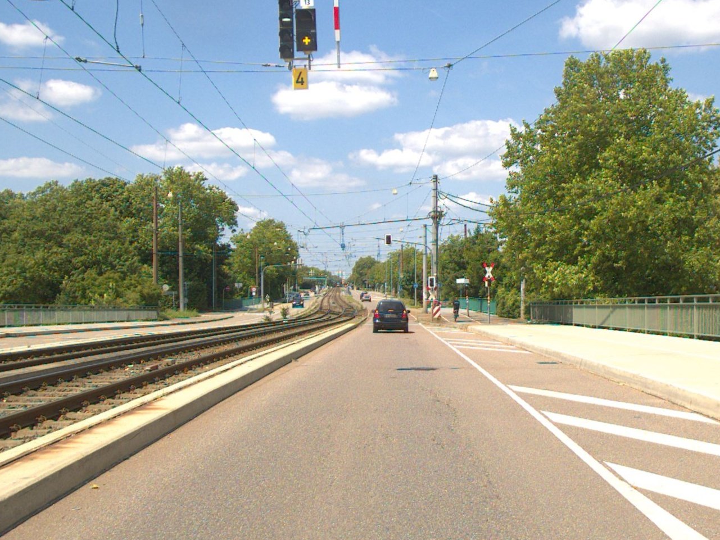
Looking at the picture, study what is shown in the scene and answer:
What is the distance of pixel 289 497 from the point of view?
671 centimetres

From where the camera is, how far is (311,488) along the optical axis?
23.2 feet

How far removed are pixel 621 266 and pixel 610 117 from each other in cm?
753

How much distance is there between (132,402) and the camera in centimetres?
1146

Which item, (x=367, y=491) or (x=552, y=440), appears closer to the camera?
(x=367, y=491)

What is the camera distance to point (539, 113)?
50.9m

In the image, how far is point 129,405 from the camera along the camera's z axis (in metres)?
10.8

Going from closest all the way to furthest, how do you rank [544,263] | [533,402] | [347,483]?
[347,483] < [533,402] < [544,263]

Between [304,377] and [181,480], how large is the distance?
30.4ft

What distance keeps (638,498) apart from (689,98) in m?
46.7

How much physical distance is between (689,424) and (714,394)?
4.03 ft

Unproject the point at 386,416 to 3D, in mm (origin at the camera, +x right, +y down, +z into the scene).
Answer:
(325, 1727, 11214)

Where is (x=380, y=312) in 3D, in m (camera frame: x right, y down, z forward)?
(1.00, 1.97, 43.99)

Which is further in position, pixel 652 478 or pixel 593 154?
pixel 593 154

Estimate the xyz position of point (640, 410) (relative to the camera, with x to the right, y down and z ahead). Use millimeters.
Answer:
(3709, 1776, 11761)

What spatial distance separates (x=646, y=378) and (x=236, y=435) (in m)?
7.80

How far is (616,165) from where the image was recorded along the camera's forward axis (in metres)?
44.9

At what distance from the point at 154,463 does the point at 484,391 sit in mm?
7154

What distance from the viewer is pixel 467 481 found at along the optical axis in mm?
7352

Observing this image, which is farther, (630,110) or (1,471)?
(630,110)

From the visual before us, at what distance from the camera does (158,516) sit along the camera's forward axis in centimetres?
632

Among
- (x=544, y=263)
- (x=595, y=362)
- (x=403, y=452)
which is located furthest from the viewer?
(x=544, y=263)

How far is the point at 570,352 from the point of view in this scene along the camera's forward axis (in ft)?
69.3
